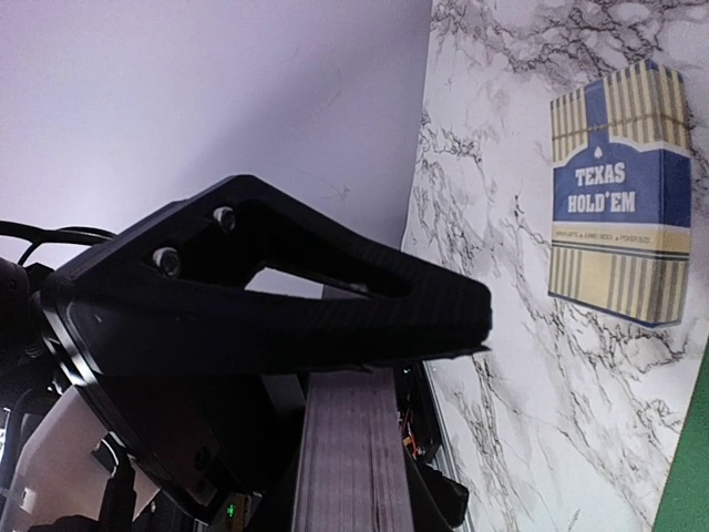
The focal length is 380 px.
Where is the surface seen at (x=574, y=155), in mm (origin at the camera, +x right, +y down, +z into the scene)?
(95, -45, 135)

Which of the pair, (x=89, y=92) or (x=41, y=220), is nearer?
(x=89, y=92)

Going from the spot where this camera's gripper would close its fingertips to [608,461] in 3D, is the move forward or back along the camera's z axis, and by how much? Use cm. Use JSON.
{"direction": "forward", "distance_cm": 3.0}

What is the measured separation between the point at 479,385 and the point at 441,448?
0.11m

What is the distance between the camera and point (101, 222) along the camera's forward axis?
52.2cm

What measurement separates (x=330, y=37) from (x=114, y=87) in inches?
11.66

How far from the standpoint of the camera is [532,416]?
0.19 m

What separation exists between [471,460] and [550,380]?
129 millimetres

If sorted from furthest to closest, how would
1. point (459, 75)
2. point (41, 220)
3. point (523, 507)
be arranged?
1. point (41, 220)
2. point (459, 75)
3. point (523, 507)

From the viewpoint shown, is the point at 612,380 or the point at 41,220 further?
the point at 41,220

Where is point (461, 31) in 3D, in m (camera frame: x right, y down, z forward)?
(0.103, -0.206, 0.287)

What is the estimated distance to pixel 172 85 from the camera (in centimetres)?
42.5

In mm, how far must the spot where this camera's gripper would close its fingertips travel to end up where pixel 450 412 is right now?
261

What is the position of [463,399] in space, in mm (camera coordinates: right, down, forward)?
(98, 113, 294)

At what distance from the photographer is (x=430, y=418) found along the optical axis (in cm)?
36.3

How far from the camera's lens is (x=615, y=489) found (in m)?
0.12

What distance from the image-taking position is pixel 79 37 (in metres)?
0.36

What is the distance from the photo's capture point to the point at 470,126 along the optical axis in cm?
29.0

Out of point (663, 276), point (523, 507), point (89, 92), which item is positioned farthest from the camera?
point (89, 92)

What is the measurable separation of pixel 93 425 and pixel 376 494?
0.292 ft

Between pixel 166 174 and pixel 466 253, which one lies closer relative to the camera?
pixel 466 253

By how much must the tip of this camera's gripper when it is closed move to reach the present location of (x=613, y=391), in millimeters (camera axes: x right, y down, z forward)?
(113, 3, 36)

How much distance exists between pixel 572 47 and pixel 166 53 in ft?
1.49

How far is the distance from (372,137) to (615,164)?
40.5cm

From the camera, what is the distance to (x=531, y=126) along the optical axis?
199 mm

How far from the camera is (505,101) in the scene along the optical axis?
22.7 cm

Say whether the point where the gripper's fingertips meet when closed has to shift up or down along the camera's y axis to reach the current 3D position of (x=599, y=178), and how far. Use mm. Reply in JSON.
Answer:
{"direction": "up", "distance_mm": 84}
